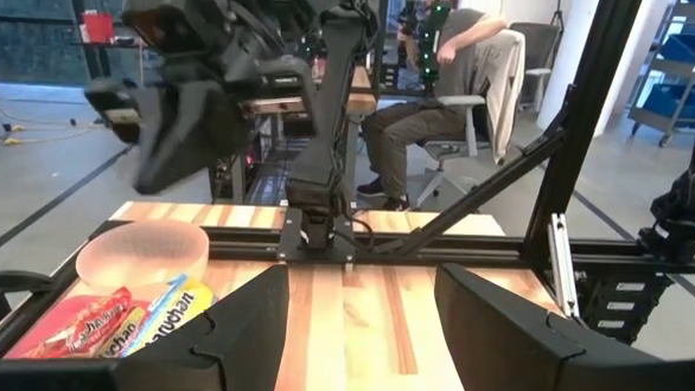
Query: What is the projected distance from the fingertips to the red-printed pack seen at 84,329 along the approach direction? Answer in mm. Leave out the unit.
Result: 188
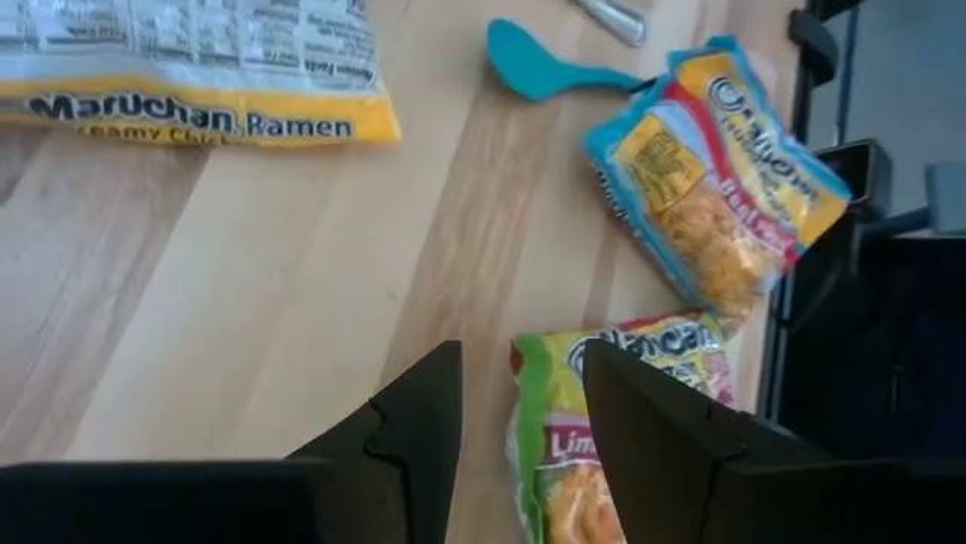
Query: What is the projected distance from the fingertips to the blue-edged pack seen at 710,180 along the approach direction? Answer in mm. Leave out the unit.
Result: 140
